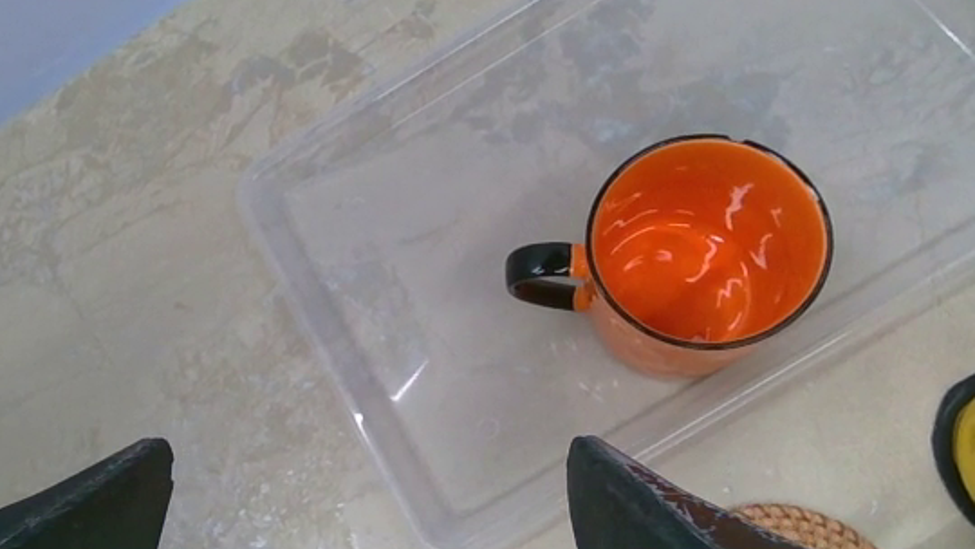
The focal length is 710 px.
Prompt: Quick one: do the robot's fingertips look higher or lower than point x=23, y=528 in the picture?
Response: Higher.

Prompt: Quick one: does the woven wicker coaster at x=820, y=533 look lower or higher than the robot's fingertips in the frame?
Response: Lower.

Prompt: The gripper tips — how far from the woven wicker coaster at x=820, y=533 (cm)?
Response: 25.6 cm.

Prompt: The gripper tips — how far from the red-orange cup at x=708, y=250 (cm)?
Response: 24.9 cm.

